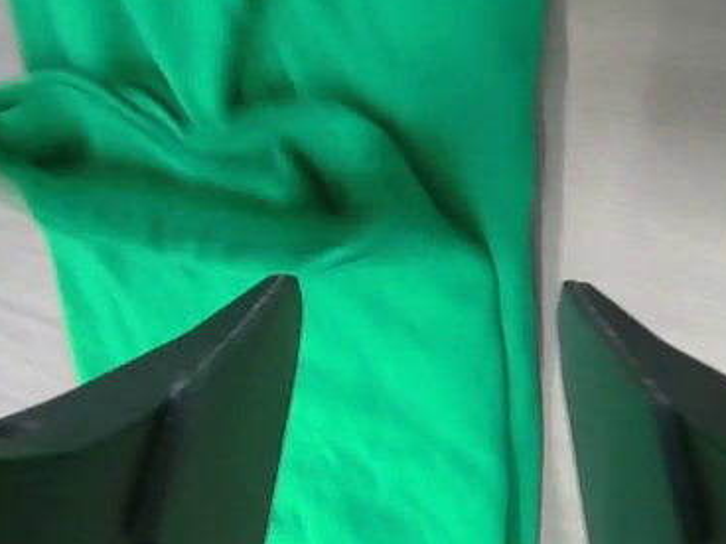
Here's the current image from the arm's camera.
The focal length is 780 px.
Is the spot at pixel (533, 12) out past 12 centimetres from the camera?
Options: No | Yes
Yes
Is the spot at pixel (557, 58) out past 40 centimetres from the camera?
Options: Yes | No
No
Is the spot at pixel (95, 99) out past 10 centimetres from the camera?
Options: Yes | No
Yes
Is the spot at pixel (363, 135) out past 10 centimetres from the camera?
Options: No | Yes
Yes
Is the spot at pixel (693, 399) out past 4 centimetres from the camera?
Options: Yes | No
Yes
